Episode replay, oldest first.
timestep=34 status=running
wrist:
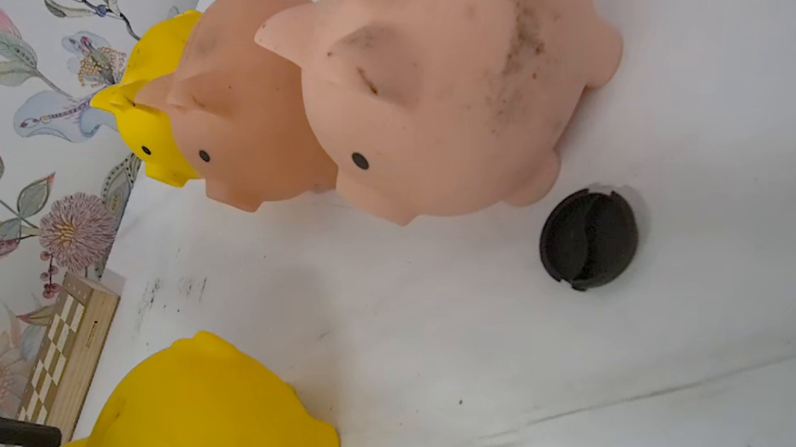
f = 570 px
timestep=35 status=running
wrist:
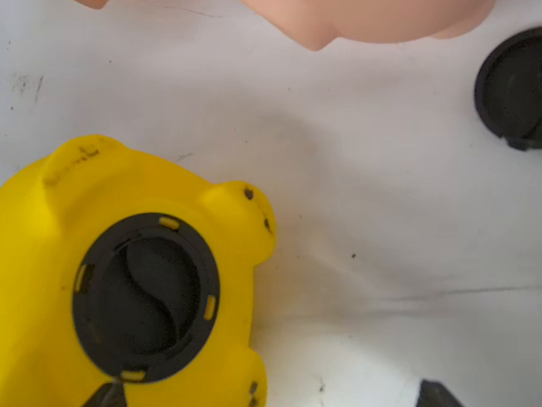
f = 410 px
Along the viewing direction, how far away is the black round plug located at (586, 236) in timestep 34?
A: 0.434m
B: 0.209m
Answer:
B
